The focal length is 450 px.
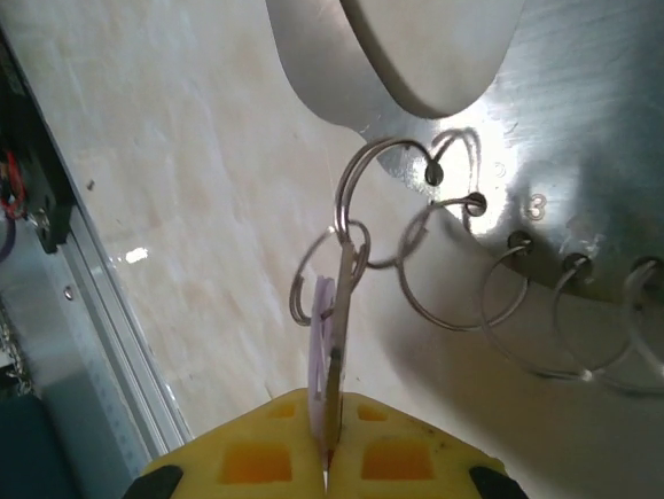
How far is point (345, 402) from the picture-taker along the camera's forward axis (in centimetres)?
8.5

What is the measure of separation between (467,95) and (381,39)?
0.022m

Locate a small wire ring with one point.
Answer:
(359, 202)

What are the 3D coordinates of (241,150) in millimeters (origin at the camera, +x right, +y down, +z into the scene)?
(-26, -28, 128)

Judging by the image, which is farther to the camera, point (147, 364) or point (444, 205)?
point (147, 364)

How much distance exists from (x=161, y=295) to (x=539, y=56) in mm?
170

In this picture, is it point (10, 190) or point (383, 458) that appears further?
point (10, 190)

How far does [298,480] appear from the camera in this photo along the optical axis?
61mm

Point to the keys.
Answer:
(343, 309)

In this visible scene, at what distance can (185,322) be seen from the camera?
7.17 inches

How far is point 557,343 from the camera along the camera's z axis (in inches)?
3.04

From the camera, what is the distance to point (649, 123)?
61 mm

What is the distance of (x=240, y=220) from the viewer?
137 millimetres

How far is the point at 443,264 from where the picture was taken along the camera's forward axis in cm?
9.0

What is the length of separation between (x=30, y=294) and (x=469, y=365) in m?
0.438

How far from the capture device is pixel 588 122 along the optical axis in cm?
6.6

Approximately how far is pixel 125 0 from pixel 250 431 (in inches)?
6.09

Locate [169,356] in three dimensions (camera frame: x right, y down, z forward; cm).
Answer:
(-7.3, 4.8, 20.2)
